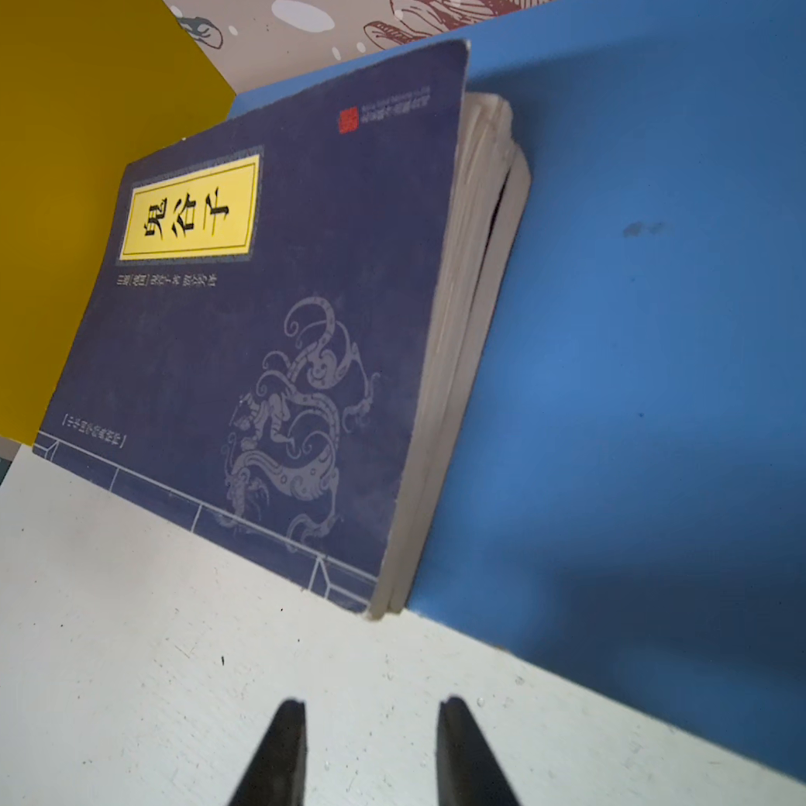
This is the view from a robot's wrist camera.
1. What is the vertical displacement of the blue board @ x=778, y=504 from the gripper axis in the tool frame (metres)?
0.03 metres up
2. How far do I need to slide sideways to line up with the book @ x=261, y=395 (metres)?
0.03 metres left
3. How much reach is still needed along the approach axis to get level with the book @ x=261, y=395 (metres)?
0.08 metres
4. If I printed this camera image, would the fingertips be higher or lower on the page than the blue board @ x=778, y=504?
lower
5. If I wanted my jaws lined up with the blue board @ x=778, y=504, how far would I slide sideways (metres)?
0.08 metres right
